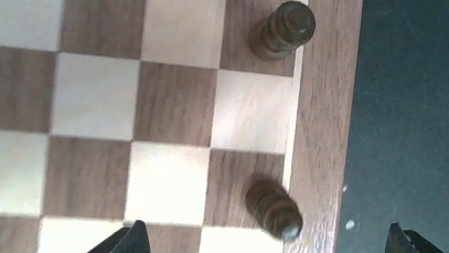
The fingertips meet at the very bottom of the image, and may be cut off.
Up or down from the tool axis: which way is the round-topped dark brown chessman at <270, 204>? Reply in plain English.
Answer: For pointing at the round-topped dark brown chessman at <270, 204>, the required vertical shift in the end effector's frame is down.
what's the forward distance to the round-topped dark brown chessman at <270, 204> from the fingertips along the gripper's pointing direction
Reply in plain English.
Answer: The along-axis distance from the fingertips to the round-topped dark brown chessman at <270, 204> works out to 4 cm.
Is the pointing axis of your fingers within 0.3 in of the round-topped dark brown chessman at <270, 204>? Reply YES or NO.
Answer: NO
